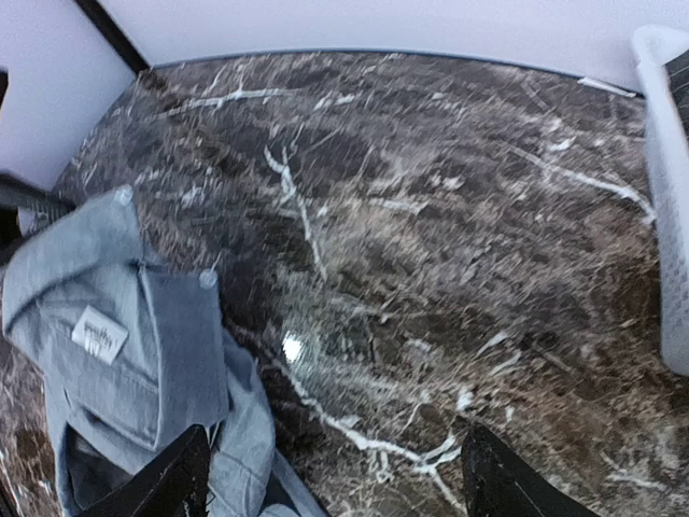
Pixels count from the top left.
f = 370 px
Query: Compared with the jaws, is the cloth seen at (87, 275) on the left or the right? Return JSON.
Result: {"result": "left"}
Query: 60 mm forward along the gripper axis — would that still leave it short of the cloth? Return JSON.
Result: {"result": true}
